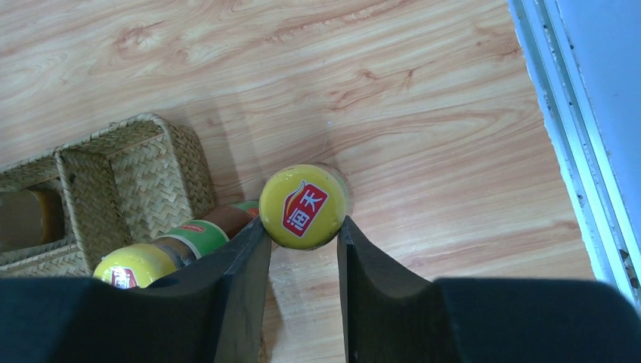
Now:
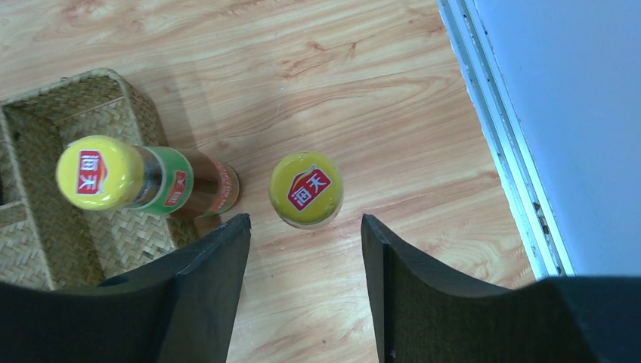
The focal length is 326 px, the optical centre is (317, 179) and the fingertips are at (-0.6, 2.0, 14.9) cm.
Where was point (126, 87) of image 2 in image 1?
[170, 131]
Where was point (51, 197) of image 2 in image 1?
[103, 236]
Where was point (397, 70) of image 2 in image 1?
[461, 101]
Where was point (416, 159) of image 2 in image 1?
[479, 204]
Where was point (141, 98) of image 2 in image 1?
[184, 138]
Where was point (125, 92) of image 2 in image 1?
[168, 135]
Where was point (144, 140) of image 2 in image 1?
[185, 179]
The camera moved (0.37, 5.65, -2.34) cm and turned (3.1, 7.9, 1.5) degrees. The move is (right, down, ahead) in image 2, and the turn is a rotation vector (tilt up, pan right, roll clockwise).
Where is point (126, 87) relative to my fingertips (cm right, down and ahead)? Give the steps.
Same point in image 1: (170, 131)
Lens distortion: small
With the camera's turn undone = (170, 131) rotated by (-3.1, -7.9, -1.5) degrees = (112, 151)
Parallax in y = 151 - 87 = 64 px
Pixels from centre = 151 - 179 = -28 px
Depth = (focal length × move down - pixels from centre × move ahead) / parallax = (326 × 5.65 - (-28) × (-2.34)) / 64 = (1841.9 - 65.52) / 64 = 1776.38 / 64 = 27.8 cm
Right of the camera ≈ -16.5 cm
Down from the camera ≈ -7.9 cm
Offset = (right, down, depth) - fingertips = (-16.5, -7.9, 27.8) - (-0.6, 2.0, 14.9) = (-15.9, -9.9, 12.9) cm
If I closed now, would that point be between the fingertips? no
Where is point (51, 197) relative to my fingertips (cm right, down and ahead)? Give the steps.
Same point in image 1: (103, 236)
Lens distortion: small
With the camera's turn undone = (103, 236) rotated by (-3.1, -7.9, -1.5) degrees = (31, 269)
Parallax in y = 269 - 197 = 72 px
Pixels from centre = 269 - 179 = 90 px
Depth = (focal length × move down - pixels from centre × move ahead) / parallax = (326 × 5.65 - 90 × (-2.34)) / 72 = (1841.9 - (-210.6)) / 72 = 2052.5 / 72 = 28.5 cm
Right of the camera ≈ -23.6 cm
Down from the camera ≈ 1.6 cm
Offset = (right, down, depth) - fingertips = (-23.6, 1.6, 28.5) - (-0.6, 2.0, 14.9) = (-23.0, -0.4, 13.6) cm
If I closed now, would that point be between the fingertips? no
